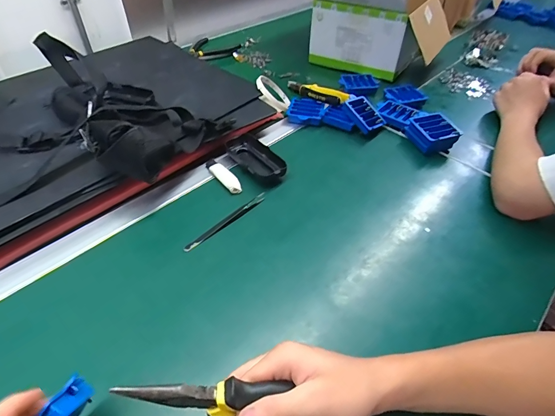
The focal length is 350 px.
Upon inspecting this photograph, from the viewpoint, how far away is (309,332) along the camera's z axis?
36.5cm

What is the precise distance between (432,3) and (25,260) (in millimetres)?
878

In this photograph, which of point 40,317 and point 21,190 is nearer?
point 40,317

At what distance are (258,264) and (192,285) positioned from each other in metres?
0.082

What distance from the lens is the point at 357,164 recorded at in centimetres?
54.5

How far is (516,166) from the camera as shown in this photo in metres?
0.480

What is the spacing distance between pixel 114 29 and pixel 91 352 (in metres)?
0.978

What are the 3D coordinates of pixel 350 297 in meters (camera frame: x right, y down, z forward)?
(0.083, 0.102, 0.395)

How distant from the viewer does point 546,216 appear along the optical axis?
16.84 inches

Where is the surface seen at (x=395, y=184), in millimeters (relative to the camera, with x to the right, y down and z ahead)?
(180, -36, 527)

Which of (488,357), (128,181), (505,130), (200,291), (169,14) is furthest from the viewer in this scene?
(169,14)

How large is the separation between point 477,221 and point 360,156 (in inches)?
7.76

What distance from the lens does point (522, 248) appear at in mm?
447

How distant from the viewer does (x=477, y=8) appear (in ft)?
3.054

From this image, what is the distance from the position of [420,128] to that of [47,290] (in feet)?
1.907

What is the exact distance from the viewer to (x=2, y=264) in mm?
418

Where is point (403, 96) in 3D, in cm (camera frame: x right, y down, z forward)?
(24.7, -21.9, 68.3)

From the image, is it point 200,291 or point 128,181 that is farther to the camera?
point 128,181

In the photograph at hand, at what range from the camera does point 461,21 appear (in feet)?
2.987

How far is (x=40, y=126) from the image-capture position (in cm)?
52.3

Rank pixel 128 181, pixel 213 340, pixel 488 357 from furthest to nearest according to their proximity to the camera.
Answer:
1. pixel 128 181
2. pixel 213 340
3. pixel 488 357

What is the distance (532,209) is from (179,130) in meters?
0.491
